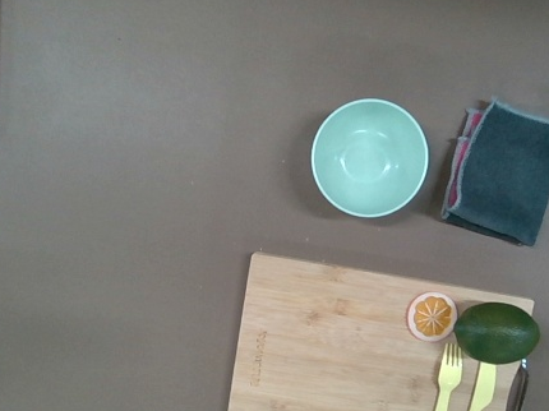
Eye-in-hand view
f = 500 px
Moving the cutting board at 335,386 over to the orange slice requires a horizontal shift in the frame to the right.
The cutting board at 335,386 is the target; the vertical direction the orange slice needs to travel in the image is down.
